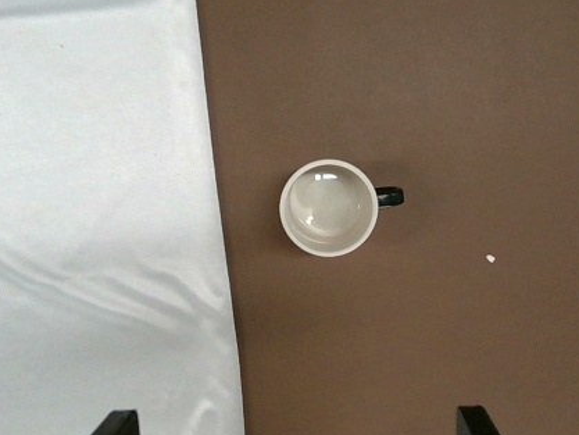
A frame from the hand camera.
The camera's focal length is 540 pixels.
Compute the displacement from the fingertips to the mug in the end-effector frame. right by 0.9 cm; up by 2.7 cm; forward by 44.2 cm
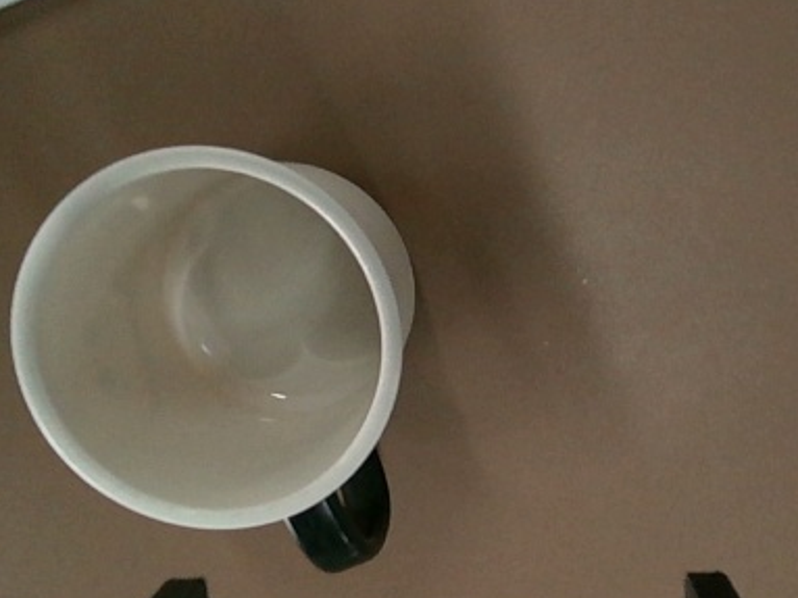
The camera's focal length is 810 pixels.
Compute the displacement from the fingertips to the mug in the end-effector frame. left by 8.8 cm; up by 4.4 cm; forward by 12.2 cm
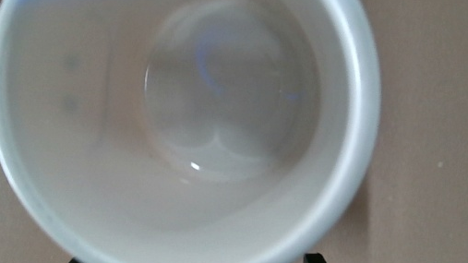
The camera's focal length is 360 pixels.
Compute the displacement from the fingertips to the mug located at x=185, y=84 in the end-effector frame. left by 0.7 cm; up by 8.0 cm; forward by 1.4 cm
